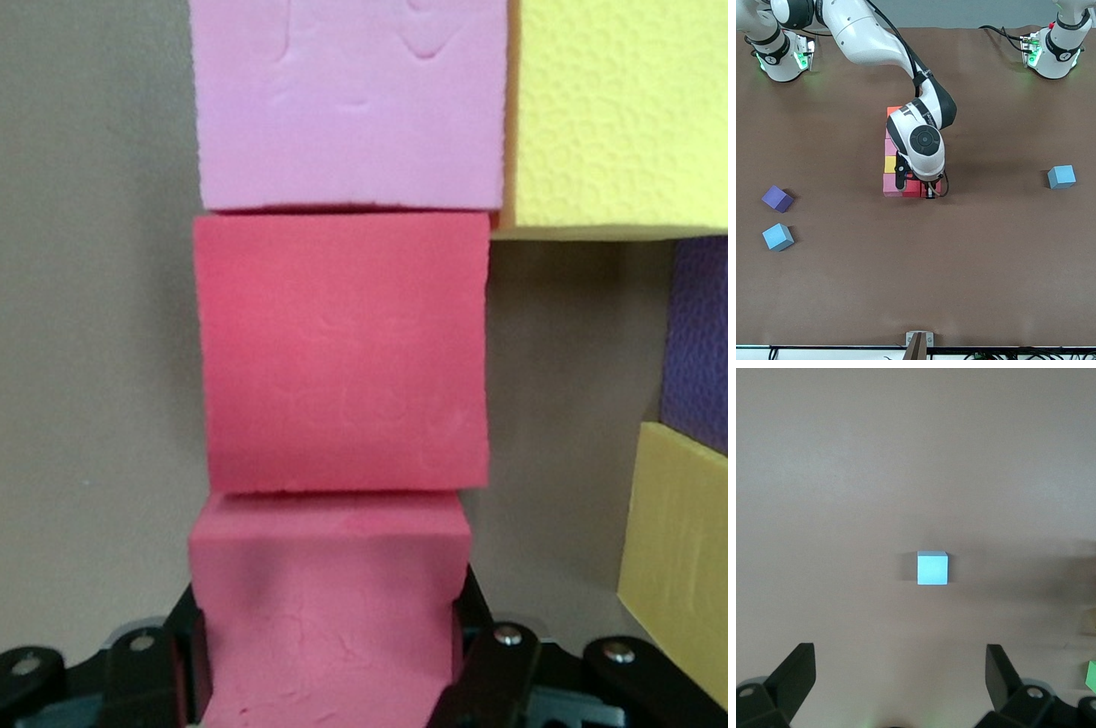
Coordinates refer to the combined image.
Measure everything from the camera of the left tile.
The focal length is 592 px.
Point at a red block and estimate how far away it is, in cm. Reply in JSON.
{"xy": [329, 616], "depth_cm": 12.9}
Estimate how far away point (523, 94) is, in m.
0.115
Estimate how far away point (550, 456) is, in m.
0.195
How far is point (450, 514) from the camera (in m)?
0.131
